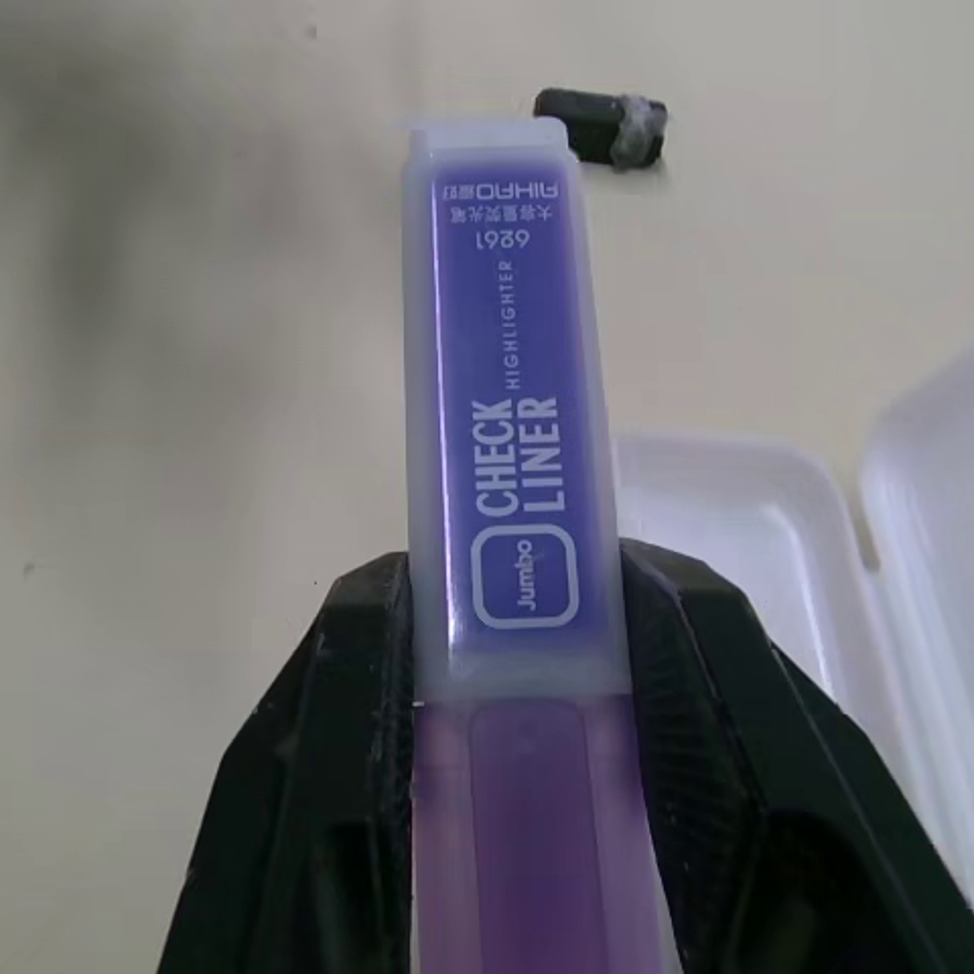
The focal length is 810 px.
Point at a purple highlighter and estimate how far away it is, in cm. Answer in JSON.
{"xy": [534, 861], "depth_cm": 8.6}
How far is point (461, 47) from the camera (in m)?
0.253
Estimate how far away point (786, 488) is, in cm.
18.3
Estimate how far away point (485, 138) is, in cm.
10.7
